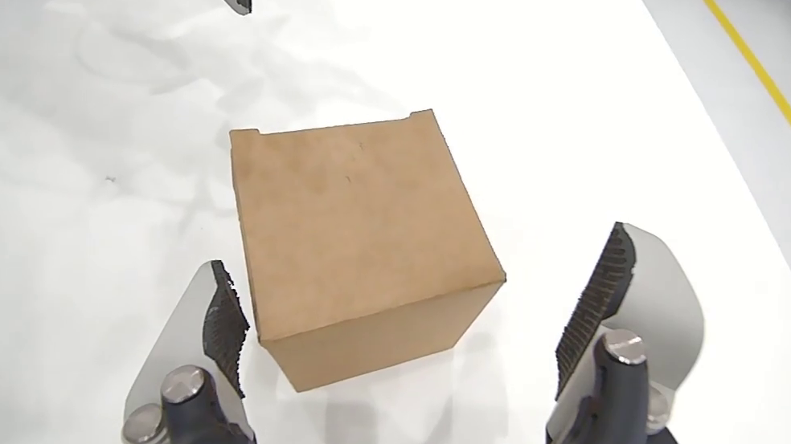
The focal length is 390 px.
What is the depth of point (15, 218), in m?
0.20
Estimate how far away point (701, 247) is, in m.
0.27
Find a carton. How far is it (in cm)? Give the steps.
Position in the image: (358, 234)
Opposite edges: (246, 264), (482, 227)
Span in pixels = sqrt((482 - 246)^2 + (264 - 227)^2) = 239 px
Physical span ≈ 7.9 cm
Depth = focal length * physical span / span in pixels = 390 * 7.9 / 239 = 12.9 cm
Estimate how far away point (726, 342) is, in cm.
23.1
